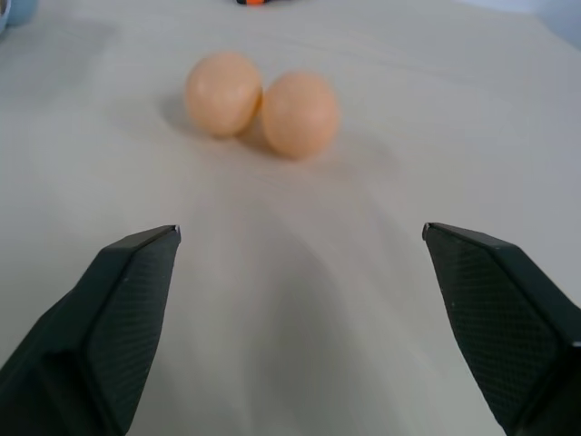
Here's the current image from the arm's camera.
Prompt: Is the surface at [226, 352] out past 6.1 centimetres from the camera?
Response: yes

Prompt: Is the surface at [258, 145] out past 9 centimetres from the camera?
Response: yes

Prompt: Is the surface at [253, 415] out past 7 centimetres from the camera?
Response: yes

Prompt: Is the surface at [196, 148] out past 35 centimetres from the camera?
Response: no

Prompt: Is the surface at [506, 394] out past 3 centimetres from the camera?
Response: yes

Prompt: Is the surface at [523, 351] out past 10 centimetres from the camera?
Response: no

